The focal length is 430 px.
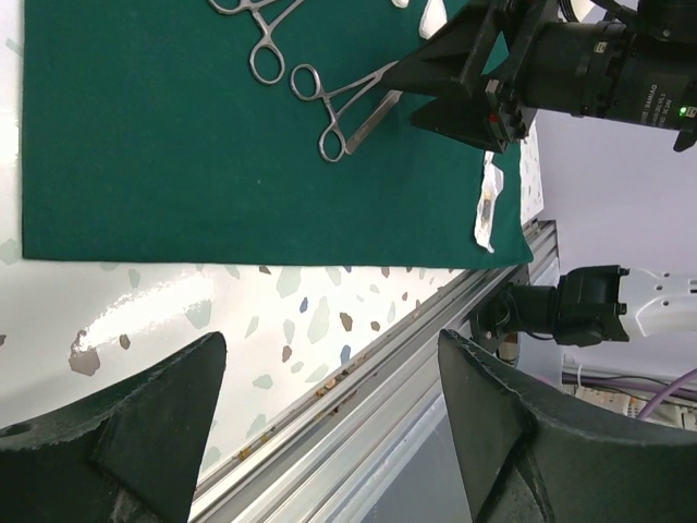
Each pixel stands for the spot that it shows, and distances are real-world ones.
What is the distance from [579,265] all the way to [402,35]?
1.927 ft

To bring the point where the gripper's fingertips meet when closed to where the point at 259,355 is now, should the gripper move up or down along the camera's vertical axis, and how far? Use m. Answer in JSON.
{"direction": "down", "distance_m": 0.033}

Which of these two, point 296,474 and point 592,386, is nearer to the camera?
point 296,474

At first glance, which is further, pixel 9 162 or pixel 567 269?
pixel 567 269

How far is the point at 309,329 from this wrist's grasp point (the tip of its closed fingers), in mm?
156

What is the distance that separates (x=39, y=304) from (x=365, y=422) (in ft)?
0.821

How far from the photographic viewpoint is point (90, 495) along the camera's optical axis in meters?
0.069

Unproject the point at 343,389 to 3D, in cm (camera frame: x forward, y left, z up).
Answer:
(33.1, 0.9, -9.7)

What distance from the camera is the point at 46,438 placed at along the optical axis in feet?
0.210

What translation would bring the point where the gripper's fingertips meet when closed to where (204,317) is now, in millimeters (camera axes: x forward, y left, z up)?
(88, 76, -5)

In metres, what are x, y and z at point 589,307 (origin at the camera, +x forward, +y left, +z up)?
(0.470, -0.261, -0.048)

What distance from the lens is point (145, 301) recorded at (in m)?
0.210

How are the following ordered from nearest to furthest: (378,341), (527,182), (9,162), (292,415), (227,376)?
(9,162)
(227,376)
(292,415)
(378,341)
(527,182)

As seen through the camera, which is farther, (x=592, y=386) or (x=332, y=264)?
(x=592, y=386)

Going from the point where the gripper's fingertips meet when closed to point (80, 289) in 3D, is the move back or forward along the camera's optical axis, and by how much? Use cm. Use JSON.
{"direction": "forward", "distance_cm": 4.0}

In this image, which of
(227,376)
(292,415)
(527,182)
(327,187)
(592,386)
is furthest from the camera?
(592,386)

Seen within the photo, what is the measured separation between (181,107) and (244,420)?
7.20 inches

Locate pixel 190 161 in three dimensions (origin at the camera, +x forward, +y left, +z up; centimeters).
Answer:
(22.8, 8.9, 5.6)

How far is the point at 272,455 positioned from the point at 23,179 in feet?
0.678

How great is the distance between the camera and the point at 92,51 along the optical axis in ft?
0.625

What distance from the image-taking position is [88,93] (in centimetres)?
18.9

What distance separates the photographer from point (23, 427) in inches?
2.83

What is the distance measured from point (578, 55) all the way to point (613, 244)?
0.573 meters

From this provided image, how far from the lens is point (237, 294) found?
25.3cm

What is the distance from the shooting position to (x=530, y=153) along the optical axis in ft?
2.287

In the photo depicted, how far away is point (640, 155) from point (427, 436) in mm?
568

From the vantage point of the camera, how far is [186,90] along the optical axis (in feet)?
0.741
